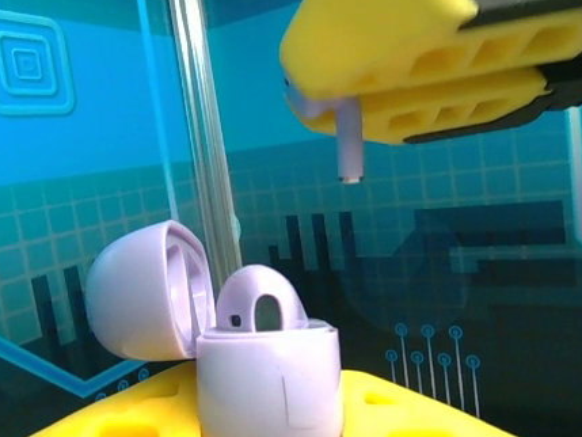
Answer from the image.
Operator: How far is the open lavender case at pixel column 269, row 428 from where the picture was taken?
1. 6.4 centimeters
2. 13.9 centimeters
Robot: 1
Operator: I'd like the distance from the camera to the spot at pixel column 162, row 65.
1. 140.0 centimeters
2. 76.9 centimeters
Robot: 2
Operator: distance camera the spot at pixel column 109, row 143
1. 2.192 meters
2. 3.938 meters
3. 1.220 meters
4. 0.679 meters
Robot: 4
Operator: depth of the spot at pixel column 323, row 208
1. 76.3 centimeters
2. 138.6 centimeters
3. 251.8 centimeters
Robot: 1
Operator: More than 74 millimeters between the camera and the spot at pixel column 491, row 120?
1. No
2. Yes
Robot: 2
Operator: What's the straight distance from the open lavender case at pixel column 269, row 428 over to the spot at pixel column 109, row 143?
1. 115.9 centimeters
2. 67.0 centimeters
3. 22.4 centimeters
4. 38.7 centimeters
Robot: 2
